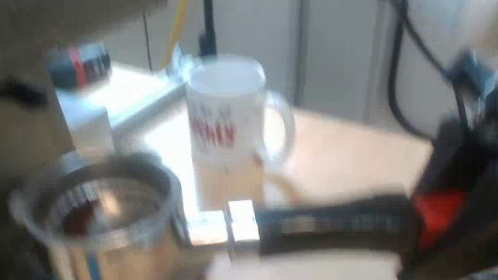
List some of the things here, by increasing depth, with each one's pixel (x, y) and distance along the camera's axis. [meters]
1. black cylindrical object: [391, 223], 0.253 m
2. white mug: [228, 97], 0.546 m

